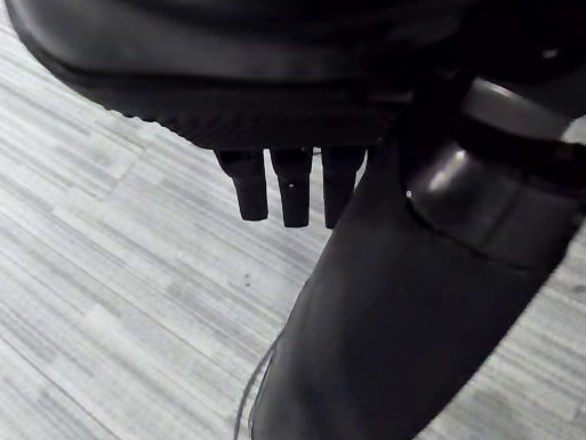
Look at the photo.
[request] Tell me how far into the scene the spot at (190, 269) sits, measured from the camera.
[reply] Approximately 69.4 cm.
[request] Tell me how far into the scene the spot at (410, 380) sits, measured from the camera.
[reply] Approximately 6.2 cm.
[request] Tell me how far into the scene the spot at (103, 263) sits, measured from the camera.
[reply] Approximately 72.8 cm.
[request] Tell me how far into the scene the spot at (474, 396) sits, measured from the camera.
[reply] Approximately 53.1 cm.
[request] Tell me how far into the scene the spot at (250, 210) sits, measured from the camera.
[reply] Approximately 17.4 cm.
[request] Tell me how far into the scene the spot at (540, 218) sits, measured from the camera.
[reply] Approximately 4.2 cm.
